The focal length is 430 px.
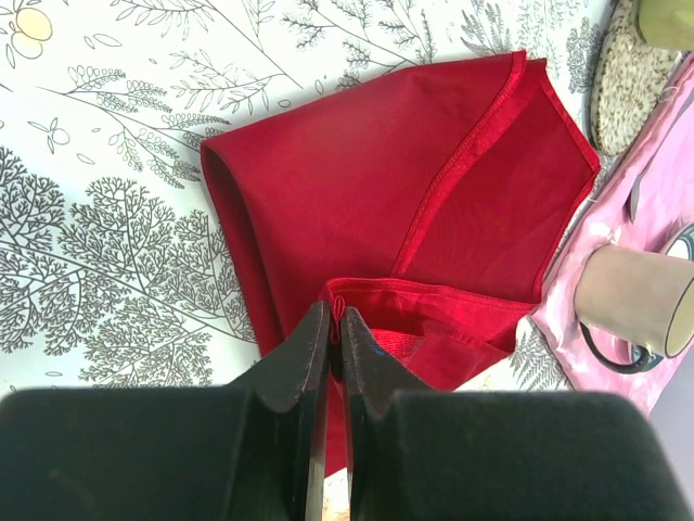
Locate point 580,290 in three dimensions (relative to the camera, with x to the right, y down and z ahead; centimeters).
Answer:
(23.5, 2.5, 40.9)

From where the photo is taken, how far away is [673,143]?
1.469 ft

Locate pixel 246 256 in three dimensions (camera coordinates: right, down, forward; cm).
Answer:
(-4.4, -0.4, 20.6)

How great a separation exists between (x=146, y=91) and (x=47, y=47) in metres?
0.03

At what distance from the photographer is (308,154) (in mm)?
206

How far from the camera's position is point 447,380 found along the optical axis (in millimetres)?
305

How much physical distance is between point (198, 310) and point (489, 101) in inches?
8.19

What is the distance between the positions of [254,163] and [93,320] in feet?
0.32

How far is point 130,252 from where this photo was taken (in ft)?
0.59

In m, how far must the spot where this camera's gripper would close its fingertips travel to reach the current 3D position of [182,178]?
0.09

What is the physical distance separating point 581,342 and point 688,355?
48.5cm

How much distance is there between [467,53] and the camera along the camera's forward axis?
10.06 inches

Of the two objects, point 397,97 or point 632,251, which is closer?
point 397,97

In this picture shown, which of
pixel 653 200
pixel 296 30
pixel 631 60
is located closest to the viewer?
pixel 296 30

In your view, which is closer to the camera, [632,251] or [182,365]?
[182,365]

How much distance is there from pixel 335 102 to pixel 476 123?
10.3cm

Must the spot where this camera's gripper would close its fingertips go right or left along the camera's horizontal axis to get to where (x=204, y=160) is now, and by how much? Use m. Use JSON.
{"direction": "left", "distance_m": 0.056}

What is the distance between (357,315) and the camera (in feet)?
0.43

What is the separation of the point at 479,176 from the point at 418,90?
85mm

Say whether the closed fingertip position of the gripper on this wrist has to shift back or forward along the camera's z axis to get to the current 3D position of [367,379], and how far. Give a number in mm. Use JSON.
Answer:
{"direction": "back", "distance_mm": 66}

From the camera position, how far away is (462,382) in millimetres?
311

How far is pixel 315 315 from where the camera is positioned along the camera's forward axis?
13.1 cm

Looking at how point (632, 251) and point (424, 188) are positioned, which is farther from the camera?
point (632, 251)

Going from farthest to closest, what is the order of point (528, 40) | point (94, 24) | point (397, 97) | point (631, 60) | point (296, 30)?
point (631, 60) > point (528, 40) > point (397, 97) > point (296, 30) > point (94, 24)

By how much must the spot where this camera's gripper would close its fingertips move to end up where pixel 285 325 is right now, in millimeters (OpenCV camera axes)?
(-26, 13, 71)

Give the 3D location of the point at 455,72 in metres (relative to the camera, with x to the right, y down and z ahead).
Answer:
(0.067, -0.109, 0.241)

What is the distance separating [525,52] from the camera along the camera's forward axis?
10.24 inches
